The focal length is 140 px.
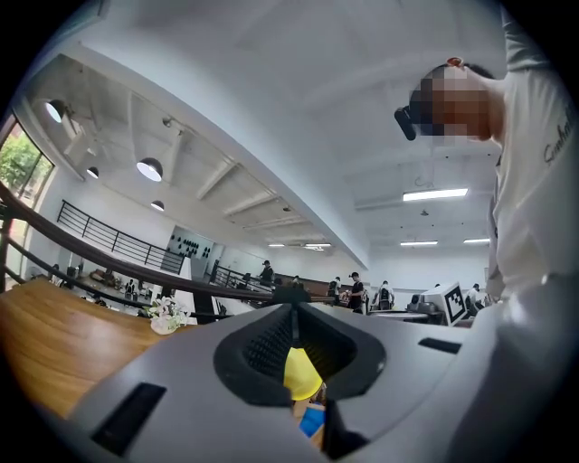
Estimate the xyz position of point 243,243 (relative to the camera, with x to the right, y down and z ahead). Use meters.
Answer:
(-2.434, 0.594, 6.903)

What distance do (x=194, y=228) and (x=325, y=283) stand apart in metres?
6.227

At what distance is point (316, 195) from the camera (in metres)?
2.017

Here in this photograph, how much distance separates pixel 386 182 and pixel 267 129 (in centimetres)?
282.4

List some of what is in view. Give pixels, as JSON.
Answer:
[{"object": "yellow cup", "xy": [298, 373]}, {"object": "blue cup", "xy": [312, 422]}]

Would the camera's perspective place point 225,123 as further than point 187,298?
No

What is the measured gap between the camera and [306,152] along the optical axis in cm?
190.0

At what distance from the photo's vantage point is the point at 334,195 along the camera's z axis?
2.572m

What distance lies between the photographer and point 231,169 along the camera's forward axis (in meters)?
3.590

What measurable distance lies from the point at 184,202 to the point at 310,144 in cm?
565.0

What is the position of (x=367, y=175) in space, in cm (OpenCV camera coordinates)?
(174.5, -127.9, 271.2)

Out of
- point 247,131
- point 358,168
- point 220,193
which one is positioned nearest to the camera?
point 247,131

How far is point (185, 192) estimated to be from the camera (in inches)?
192.62

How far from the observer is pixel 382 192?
2969mm

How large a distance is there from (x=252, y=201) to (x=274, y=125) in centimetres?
339.8

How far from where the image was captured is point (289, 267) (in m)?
6.576

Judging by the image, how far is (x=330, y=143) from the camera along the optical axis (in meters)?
2.315

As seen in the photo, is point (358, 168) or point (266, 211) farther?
point (266, 211)
